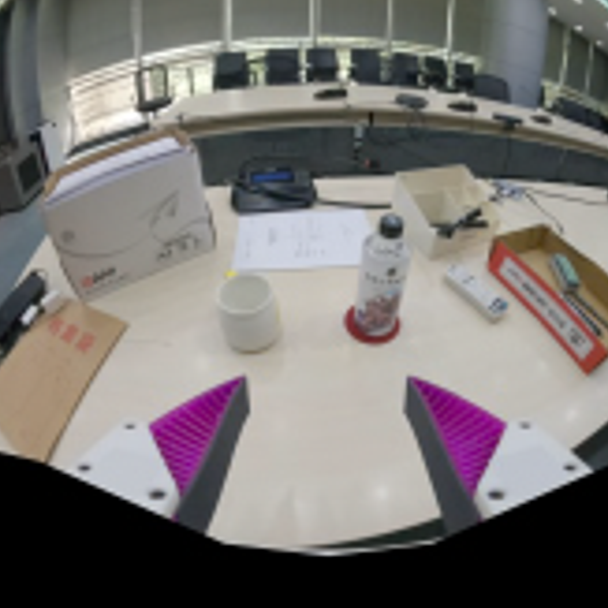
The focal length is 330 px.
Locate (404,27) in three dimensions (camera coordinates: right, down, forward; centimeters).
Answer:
(163.2, -460.7, 380.5)

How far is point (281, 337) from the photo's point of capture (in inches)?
19.86

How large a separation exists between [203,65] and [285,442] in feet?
16.968

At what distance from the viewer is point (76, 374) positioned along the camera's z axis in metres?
0.431

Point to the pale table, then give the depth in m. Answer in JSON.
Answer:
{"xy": [322, 442], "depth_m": 0.385}

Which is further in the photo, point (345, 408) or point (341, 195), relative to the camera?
point (341, 195)

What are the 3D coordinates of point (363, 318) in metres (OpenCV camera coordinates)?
(0.087, 0.023, 0.476)

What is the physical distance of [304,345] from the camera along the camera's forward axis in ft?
1.616

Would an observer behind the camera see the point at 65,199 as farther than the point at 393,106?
No

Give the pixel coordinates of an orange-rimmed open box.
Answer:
(565,292)

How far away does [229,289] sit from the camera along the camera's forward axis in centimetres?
47.6

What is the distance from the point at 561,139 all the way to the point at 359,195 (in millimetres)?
2284

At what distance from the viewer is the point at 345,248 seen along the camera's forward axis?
0.653 m

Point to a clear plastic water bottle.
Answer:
(378, 277)

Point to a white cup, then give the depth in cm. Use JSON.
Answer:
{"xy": [251, 315], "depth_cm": 42.7}

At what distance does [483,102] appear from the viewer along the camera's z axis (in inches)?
83.72

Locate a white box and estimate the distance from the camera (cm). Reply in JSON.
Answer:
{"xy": [128, 221], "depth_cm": 50.3}

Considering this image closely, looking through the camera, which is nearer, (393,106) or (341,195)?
(341,195)

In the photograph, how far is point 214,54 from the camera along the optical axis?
363.0 centimetres

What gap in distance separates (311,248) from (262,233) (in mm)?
119

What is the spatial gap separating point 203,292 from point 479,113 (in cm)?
221.2

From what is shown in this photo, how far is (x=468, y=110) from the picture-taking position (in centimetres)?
169.1
